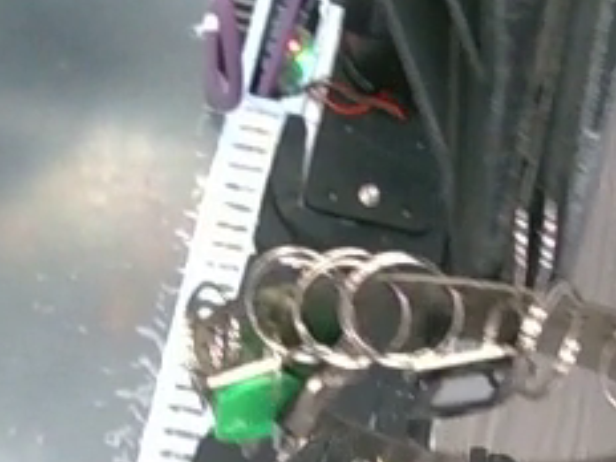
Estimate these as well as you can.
breadth of the green tag = 0.6 in
